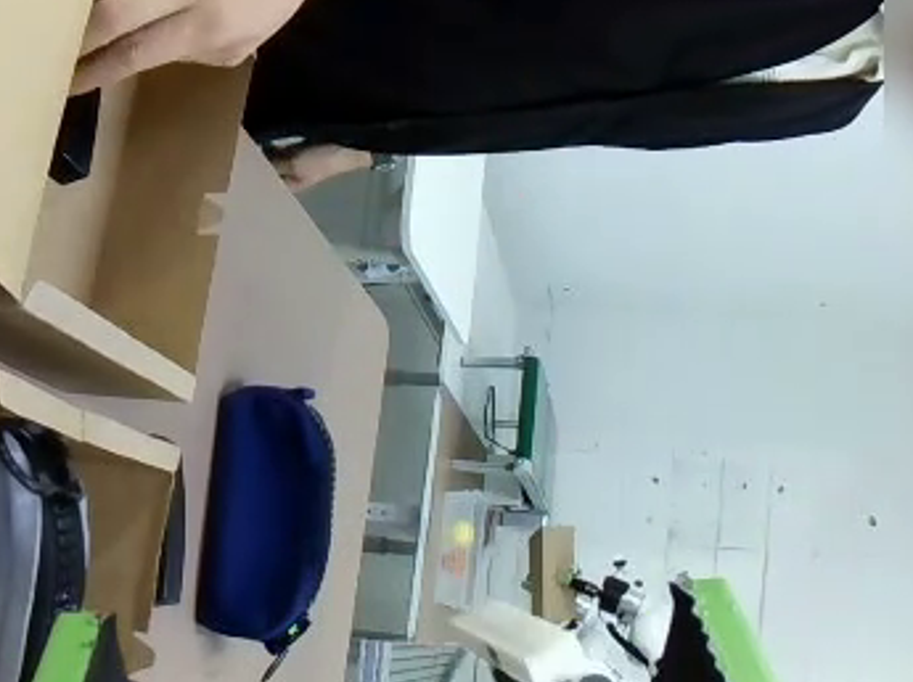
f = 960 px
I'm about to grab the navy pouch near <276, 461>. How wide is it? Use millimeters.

About 109 mm.

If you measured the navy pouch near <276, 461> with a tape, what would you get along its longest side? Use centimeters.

About 21.1 cm.

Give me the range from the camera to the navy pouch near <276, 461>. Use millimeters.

About 828 mm.

